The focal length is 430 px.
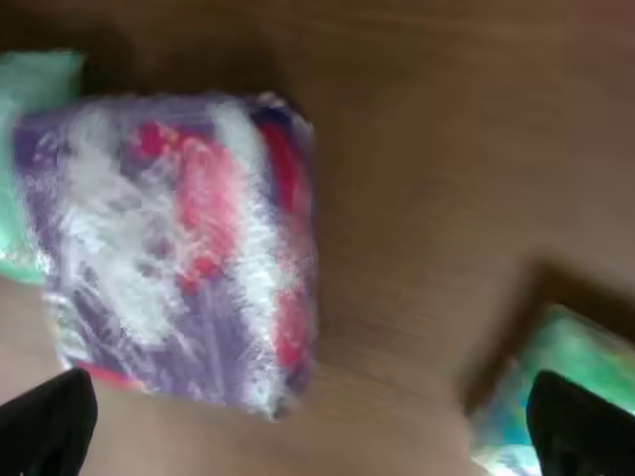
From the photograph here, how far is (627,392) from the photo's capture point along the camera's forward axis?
14.7 centimetres

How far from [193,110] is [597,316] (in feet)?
0.565

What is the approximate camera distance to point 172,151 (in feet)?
0.462

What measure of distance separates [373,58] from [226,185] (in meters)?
0.083

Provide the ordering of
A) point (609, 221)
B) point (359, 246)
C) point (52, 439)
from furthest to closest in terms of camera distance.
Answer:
point (359, 246)
point (609, 221)
point (52, 439)

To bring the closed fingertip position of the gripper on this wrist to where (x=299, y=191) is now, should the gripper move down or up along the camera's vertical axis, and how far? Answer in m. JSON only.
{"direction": "up", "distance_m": 0.051}

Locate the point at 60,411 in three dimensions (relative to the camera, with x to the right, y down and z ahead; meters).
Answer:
(-0.050, 0.034, 0.081)

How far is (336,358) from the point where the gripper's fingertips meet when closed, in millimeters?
124

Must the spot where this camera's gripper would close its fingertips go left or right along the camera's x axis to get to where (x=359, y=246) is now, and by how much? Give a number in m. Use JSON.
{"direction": "right", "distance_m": 0.021}

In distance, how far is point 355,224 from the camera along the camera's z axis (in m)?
0.193

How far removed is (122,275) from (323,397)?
0.122m

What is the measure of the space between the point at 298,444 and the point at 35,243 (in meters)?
0.168

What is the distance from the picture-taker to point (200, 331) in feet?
0.513

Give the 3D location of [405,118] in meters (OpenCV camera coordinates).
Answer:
(0.036, -0.049, 0.175)

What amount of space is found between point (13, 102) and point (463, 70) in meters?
0.193

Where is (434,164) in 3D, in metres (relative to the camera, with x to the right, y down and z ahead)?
(0.048, -0.030, 0.176)

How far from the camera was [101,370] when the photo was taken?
0.591 feet

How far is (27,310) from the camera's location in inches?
10.98

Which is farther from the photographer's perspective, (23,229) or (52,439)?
(23,229)

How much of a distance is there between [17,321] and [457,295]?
284 millimetres

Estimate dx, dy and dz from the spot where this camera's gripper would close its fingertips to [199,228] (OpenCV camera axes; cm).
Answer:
(-3.8, -3.8, 5.0)

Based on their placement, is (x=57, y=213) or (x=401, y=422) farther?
(x=401, y=422)

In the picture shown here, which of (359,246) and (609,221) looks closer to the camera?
(609,221)

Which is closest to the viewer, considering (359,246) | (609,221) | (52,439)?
(52,439)

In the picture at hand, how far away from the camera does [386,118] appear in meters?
0.177

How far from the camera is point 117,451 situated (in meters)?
0.290

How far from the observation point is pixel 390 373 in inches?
8.20
